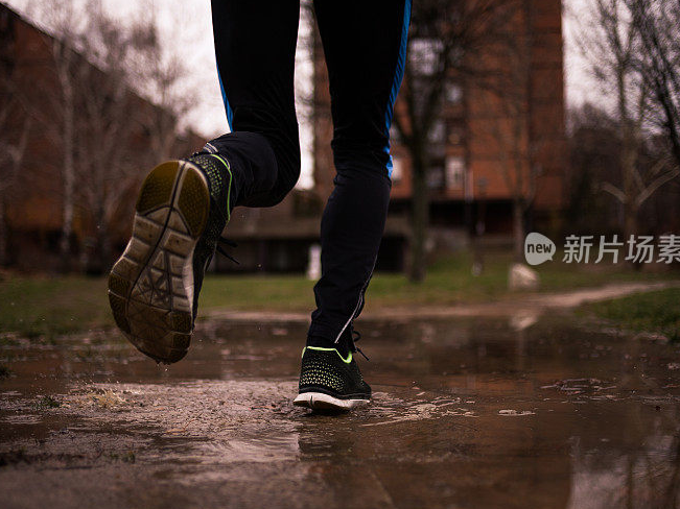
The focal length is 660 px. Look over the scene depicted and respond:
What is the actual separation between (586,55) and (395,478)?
1408 cm

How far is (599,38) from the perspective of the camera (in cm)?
1150

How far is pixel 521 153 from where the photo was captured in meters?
24.2

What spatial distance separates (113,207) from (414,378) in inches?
1020

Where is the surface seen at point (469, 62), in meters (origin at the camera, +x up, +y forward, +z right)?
(4.35, 14.96, 2.92)

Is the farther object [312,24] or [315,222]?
[315,222]

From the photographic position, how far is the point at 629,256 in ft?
50.7

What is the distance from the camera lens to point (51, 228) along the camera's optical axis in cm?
2422

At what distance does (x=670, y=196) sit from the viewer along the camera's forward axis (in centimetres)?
810

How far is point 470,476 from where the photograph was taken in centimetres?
107

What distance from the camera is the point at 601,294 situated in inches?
339

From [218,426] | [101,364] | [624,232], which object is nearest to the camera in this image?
[218,426]

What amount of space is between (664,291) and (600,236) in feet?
41.0

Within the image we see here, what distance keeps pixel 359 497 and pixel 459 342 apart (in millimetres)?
2454

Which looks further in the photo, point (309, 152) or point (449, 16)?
point (309, 152)

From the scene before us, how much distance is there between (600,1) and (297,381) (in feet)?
30.5

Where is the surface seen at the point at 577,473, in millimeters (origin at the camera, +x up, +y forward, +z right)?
(-359, 1093, 389)

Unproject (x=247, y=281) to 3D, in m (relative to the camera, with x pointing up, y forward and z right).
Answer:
(-0.71, 17.67, -2.47)

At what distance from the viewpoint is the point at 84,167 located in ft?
75.9

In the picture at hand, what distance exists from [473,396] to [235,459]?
84cm

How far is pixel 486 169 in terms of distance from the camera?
40352mm

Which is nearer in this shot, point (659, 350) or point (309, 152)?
point (659, 350)

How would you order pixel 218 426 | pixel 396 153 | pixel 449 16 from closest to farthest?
1. pixel 218 426
2. pixel 449 16
3. pixel 396 153
